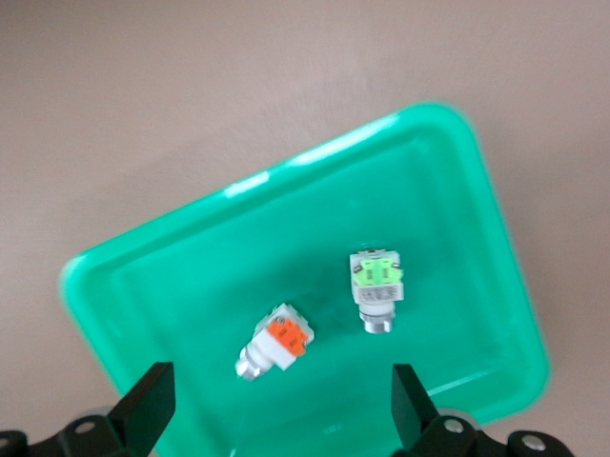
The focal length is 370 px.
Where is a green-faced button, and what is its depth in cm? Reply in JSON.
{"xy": [376, 280], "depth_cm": 27.8}
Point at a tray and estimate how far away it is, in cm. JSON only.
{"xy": [172, 285], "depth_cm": 31.0}
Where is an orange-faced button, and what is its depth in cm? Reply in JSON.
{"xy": [276, 340], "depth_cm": 28.8}
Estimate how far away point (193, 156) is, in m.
0.288
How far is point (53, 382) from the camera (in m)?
0.330
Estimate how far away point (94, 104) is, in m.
0.280
